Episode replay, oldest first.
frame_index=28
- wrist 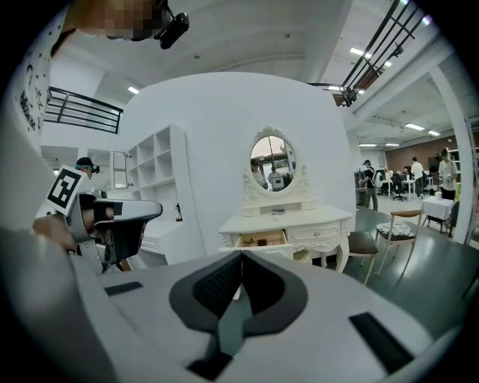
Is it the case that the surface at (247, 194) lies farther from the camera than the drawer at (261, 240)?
Yep
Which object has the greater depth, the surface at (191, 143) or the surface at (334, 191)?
surface at (191, 143)
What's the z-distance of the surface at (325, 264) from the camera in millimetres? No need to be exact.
1077
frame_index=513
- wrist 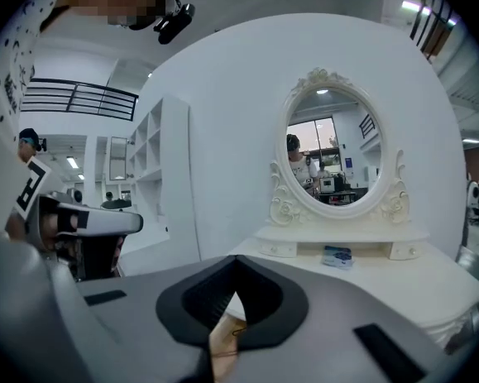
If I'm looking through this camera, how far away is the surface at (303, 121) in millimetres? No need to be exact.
524
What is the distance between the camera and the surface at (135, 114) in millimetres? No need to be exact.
1991
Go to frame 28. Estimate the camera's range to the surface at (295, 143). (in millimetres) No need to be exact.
997
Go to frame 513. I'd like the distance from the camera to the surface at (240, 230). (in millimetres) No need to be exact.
755
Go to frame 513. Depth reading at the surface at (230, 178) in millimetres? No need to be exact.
772
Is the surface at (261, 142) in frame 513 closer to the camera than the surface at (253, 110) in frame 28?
Yep
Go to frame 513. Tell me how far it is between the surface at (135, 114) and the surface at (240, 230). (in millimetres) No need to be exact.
3261
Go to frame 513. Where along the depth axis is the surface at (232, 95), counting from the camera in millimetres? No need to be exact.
712
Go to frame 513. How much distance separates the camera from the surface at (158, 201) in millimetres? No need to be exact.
1299
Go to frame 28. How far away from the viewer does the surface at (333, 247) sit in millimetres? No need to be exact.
610
